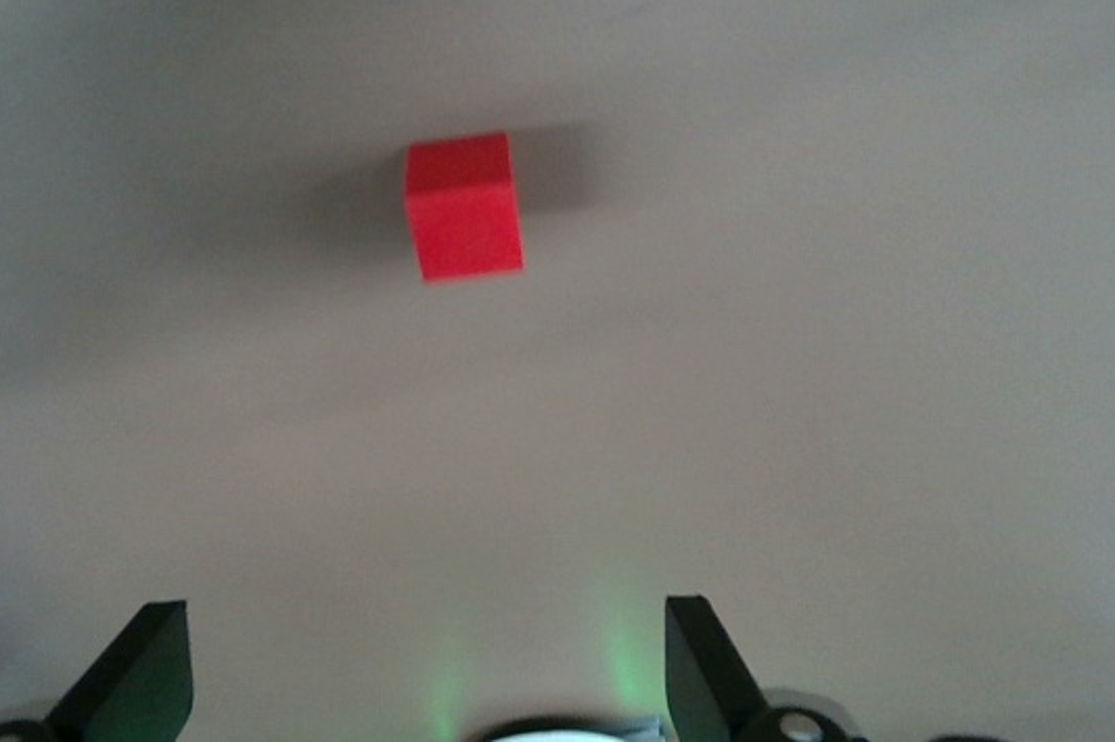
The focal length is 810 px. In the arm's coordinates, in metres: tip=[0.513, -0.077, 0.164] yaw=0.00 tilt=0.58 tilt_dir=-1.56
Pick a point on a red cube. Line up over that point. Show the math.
Red cube: pixel (461, 180)
Spot straight below the gripper: (441, 232)
Error right in the image ~ 0.007 m
Error up in the image ~ 0.015 m
Image right, in the arm's axes = (cos(yaw), sin(yaw)) = (cos(0.00), sin(0.00)) = (1.000, 0.000)
Image up, in the arm's axes = (-sin(yaw), cos(yaw)) = (0.000, 1.000)
Move = error right * image right + error up * image up = 0.007 * (1.000, 0.000) + 0.015 * (0.000, 1.000) = (0.007, 0.015) m
New position = tip + move = (0.513, -0.077) + (0.007, 0.015) = (0.520, -0.062) m
Distance to move = sqrt(0.007**2 + 0.015**2) = 0.017 m
Lined up before moving (within 0.02 m)? 0.017 < 0.02, so yes
